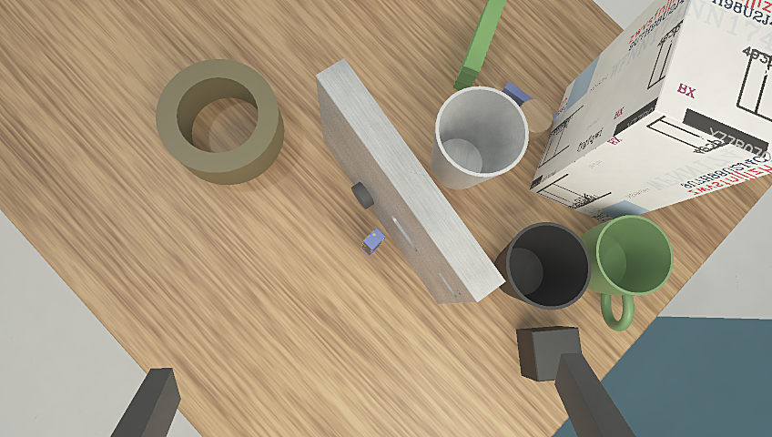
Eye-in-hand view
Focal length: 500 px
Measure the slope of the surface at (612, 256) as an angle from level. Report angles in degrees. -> 0°.
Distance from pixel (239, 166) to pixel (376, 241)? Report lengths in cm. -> 15 cm.
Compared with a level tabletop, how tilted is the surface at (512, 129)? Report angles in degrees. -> 83°.
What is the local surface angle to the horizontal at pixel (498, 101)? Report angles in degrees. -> 83°.
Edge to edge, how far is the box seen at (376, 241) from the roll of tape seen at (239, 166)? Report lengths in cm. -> 13 cm.
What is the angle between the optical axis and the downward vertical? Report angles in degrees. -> 11°.
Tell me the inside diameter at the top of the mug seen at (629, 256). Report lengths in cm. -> 7 cm.
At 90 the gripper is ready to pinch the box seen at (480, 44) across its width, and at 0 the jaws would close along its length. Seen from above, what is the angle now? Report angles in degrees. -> 67°.
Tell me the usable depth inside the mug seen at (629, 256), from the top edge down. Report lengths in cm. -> 7 cm.
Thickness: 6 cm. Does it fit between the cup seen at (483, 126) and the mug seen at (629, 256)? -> Yep.
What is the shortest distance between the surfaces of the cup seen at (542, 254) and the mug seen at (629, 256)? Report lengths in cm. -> 1 cm.
